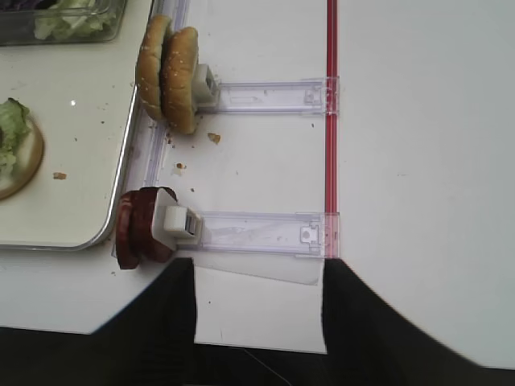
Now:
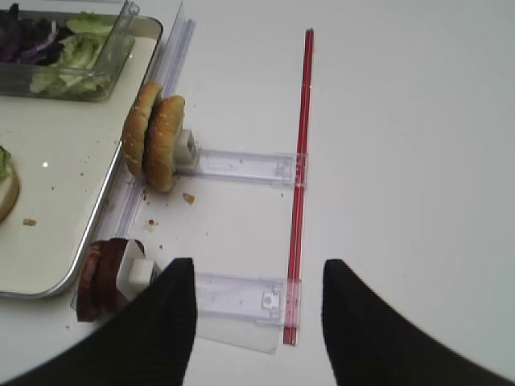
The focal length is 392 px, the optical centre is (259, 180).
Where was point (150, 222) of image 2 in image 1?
[179, 165]
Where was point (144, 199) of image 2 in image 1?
[169, 142]
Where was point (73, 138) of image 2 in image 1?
[88, 85]
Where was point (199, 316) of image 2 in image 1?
[239, 255]
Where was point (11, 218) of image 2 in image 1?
[41, 173]
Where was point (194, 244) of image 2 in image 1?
[224, 184]
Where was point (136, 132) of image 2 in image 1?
[149, 75]
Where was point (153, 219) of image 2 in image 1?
[181, 163]
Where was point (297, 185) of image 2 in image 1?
[328, 113]
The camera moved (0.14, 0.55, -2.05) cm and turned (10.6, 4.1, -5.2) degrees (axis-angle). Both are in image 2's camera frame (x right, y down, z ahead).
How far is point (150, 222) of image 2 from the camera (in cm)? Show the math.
In image 1: (179, 165)
Lens distortion: small
Without the rotation = (179, 165) rotated by (-10.6, -4.1, 5.2) degrees = (147, 230)
Disparity in y = 230 − 222 = 8 px, too small to triangulate
Depth ≈ 37.8 cm
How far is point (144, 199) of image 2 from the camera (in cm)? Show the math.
In image 1: (169, 142)
Lens distortion: small
Without the rotation = (169, 142) rotated by (-10.6, -4.1, 5.2) degrees = (140, 205)
Disparity in y = 205 − 199 = 6 px, too small to triangulate
Depth ≈ 39.2 cm
